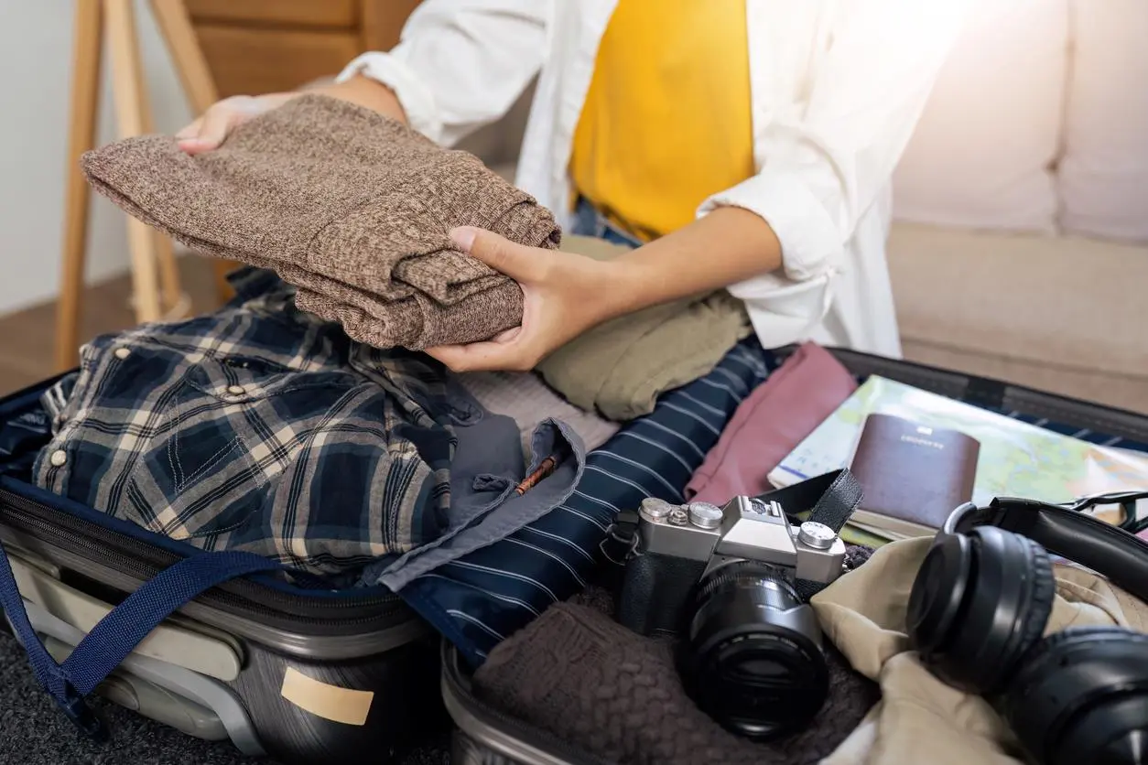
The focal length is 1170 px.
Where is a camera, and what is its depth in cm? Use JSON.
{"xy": [735, 607], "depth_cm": 56.5}
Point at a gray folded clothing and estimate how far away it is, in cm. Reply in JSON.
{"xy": [340, 218], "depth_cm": 64.3}
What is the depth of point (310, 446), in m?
0.676
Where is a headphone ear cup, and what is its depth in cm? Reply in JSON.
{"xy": [980, 607], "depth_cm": 52.2}
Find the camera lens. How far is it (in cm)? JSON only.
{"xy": [752, 651], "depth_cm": 55.0}
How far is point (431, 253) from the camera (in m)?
0.639
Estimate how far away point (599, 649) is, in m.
0.601
